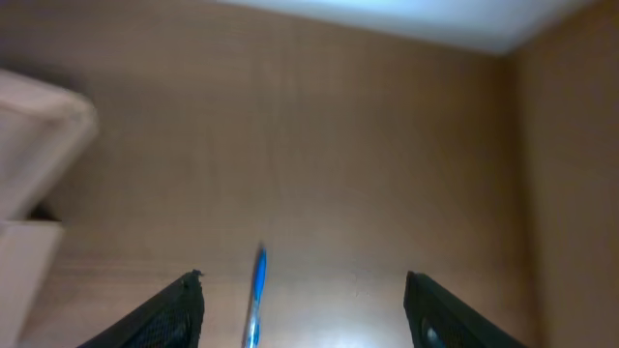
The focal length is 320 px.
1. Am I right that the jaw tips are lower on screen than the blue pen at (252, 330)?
No.
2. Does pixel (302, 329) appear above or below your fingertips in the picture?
Pixel (302, 329) appears below the fingertips in the picture.
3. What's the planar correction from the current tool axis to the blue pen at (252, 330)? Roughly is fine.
It's 7 cm left and 27 cm down.
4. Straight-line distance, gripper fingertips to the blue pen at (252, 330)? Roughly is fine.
Looks like 35 cm.
